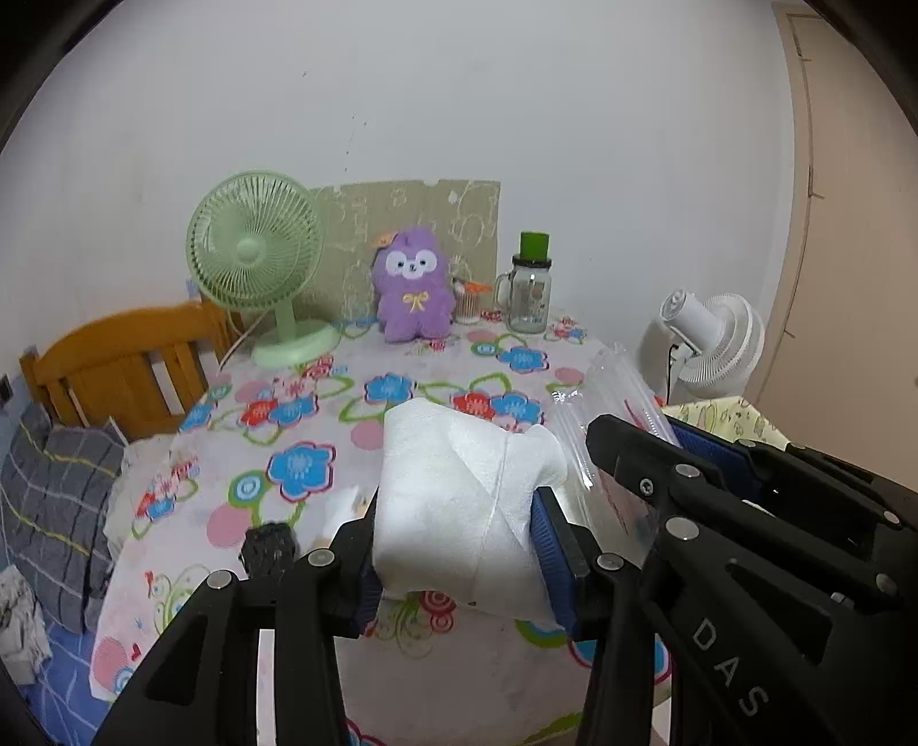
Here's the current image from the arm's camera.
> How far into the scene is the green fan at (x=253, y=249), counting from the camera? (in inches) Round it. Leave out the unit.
15
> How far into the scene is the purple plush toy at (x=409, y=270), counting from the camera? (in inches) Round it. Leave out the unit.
23
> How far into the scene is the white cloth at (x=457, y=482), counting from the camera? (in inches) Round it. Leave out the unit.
4
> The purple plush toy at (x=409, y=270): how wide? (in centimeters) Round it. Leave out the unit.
12
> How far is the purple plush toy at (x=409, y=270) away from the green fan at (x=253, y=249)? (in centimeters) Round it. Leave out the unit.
27
